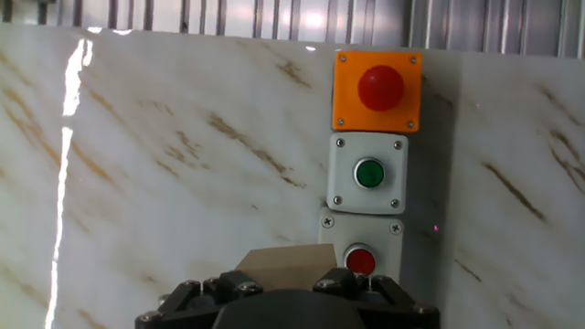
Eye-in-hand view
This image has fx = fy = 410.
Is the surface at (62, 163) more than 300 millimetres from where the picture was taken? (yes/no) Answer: yes
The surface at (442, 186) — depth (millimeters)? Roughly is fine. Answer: 443 millimetres
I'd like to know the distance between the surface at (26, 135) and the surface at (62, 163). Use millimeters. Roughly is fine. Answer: 50 millimetres
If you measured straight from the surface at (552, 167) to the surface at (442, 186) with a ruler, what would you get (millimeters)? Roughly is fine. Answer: 116 millimetres
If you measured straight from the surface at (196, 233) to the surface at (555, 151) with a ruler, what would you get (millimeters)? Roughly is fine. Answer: 395 millimetres
